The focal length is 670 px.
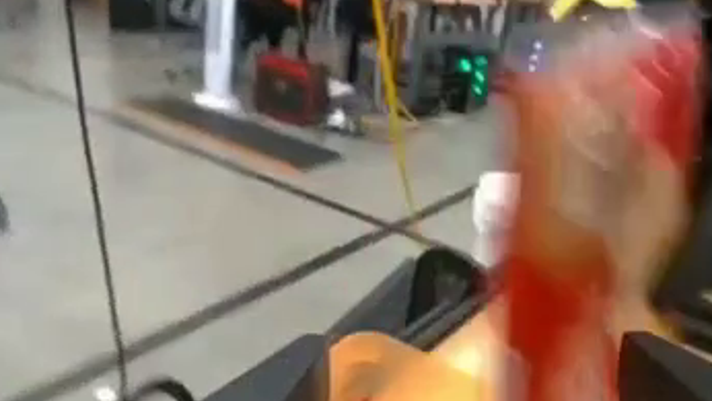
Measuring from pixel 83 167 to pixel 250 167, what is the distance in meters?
0.778

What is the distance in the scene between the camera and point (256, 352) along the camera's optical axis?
1.994 meters

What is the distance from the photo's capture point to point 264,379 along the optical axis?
8.5cm

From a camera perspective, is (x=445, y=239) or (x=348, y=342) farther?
(x=445, y=239)

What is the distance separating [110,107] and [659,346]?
4370mm

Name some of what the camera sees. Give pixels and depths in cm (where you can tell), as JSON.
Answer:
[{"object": "basket", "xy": [365, 369], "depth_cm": 43.1}, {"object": "bag", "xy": [591, 266]}]

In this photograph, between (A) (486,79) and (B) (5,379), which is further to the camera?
(A) (486,79)

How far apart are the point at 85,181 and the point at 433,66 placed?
2682 millimetres

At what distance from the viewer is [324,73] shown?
4159mm

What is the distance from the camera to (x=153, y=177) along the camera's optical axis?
321.6 centimetres

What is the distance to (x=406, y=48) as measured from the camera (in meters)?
4.824

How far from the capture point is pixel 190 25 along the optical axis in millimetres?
5355

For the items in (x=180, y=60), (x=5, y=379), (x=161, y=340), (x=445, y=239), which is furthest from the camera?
(x=180, y=60)

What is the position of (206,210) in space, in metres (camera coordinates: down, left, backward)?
(0.050, 0.637, -2.947)

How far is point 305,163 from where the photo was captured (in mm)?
3643

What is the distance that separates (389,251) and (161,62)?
3263 millimetres

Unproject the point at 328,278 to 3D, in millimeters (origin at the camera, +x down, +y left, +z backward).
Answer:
(293, 98, -2479)

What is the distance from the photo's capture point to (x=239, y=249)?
261.9cm
